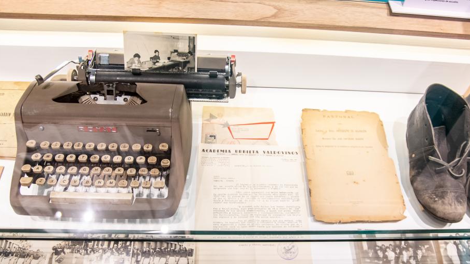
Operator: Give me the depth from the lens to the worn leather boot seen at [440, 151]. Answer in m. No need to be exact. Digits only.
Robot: 0.99
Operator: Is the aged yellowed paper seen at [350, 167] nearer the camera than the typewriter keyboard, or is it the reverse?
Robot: typewriter keyboard
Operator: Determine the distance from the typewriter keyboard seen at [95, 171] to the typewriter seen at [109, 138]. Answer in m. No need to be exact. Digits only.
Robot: 0.06
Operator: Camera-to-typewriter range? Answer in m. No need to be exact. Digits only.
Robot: 0.86
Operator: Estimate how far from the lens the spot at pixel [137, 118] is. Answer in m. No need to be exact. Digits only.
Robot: 0.84
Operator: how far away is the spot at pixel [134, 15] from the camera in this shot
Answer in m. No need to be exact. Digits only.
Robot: 0.93
